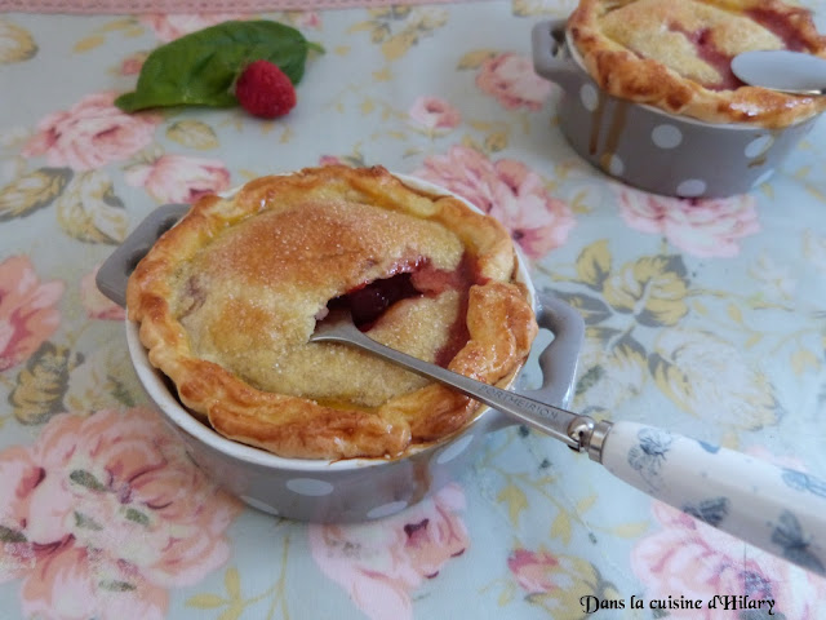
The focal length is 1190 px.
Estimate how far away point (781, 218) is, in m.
0.380
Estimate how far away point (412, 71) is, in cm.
43.1
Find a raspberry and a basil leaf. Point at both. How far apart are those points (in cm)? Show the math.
Raspberry: at (265, 91), depth ≈ 40.1 cm
Basil leaf: at (213, 63), depth ≈ 41.4 cm
Gap in the image plane ≈ 2.3 cm
Depth gap = 41.4 − 40.1 = 1.3 cm
Distance = √(gap in the image plane² + depth gap²) = √(2.3² + 1.3²) = 2.6 cm
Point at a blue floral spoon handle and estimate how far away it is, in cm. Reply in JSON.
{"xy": [720, 490], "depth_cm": 24.3}
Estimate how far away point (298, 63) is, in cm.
42.3
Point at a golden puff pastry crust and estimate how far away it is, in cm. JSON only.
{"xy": [312, 264], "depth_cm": 30.5}
